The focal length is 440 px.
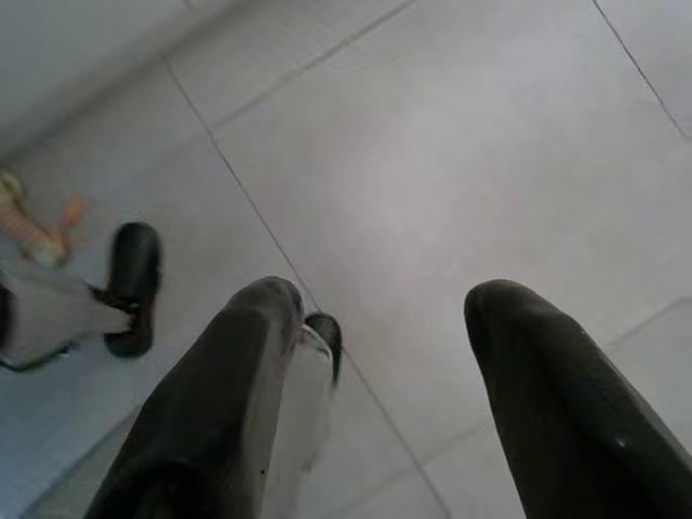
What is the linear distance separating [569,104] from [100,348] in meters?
0.76

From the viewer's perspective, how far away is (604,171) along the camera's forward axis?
607mm

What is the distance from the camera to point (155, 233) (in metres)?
0.62

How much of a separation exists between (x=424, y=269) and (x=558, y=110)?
0.29 metres

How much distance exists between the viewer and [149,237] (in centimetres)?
61.8

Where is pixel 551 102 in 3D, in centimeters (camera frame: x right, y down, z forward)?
(28.5, -21.4, 60.6)

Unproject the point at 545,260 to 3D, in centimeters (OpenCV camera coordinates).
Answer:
(27.7, 0.7, 60.9)

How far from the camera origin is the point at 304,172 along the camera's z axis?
61.9cm

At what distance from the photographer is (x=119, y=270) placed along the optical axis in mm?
603

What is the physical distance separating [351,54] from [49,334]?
501mm

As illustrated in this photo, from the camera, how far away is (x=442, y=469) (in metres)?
0.62

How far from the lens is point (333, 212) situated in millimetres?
619

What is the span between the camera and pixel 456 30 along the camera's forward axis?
60.6 cm

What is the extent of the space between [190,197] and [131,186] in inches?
3.48

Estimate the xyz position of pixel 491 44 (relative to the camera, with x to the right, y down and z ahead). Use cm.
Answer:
(20.0, -29.4, 60.6)

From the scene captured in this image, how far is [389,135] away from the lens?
2.011ft

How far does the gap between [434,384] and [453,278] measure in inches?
6.05

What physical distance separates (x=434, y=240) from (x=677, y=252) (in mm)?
338
